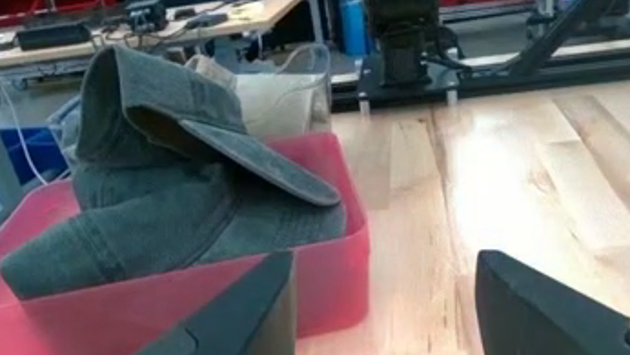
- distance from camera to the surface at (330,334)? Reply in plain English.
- Close to 1.2 feet.
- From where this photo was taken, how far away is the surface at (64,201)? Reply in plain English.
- Approximately 1.7 feet.
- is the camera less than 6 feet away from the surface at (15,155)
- No
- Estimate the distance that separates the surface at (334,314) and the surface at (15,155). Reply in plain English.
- Around 10.0 feet, point to point.
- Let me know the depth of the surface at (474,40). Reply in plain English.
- It's about 14.1 feet away.
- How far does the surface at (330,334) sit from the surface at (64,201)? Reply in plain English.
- Close to 0.9 feet.
